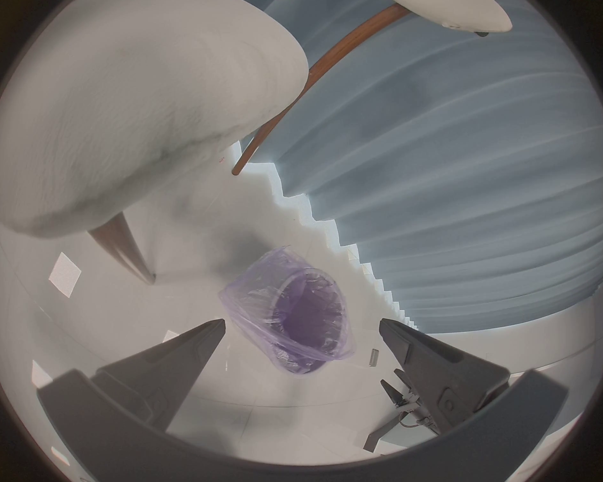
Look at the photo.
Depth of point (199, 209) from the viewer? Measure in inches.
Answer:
It's roughly 17.2in from the lens.
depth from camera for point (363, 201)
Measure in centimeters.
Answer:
Roughly 54.6cm from the viewpoint.
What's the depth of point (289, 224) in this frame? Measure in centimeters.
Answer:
Maybe 66.5cm.
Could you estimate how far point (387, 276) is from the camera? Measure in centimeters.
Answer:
I'd say 96.3cm.
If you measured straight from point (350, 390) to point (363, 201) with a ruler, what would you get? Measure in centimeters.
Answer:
Close to 97.3cm.
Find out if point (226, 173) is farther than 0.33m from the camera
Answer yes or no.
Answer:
Yes.
